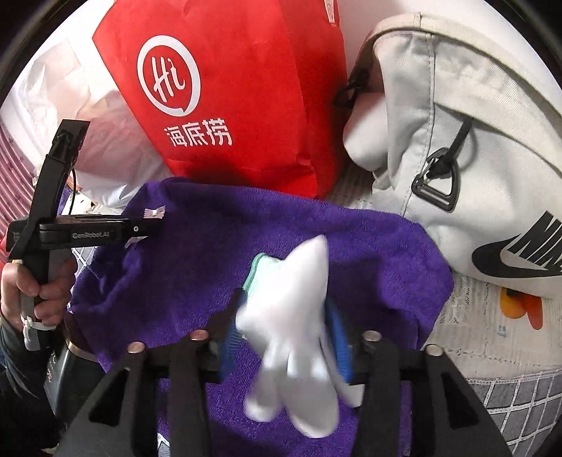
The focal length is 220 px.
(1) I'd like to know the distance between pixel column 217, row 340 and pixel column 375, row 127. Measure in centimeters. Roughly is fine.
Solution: 16 centimeters
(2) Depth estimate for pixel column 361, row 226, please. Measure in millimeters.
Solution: 149 millimeters
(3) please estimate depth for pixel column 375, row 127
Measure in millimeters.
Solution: 133 millimeters
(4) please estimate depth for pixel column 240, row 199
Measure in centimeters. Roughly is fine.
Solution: 19 centimeters
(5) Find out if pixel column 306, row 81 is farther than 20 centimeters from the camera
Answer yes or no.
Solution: no
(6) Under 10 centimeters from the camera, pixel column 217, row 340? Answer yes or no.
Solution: yes
